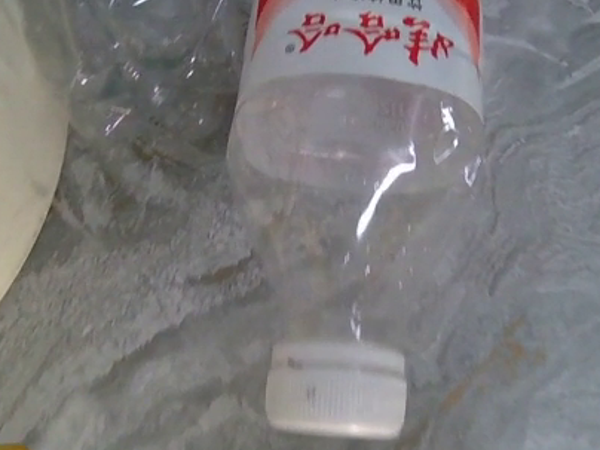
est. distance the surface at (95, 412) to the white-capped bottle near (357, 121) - 112 mm
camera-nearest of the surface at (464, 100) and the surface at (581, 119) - the surface at (464, 100)
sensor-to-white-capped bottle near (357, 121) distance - 121 mm
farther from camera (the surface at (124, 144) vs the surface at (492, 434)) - the surface at (124, 144)
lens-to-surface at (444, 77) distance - 128 mm
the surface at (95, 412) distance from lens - 165 mm
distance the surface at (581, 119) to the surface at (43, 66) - 166 mm
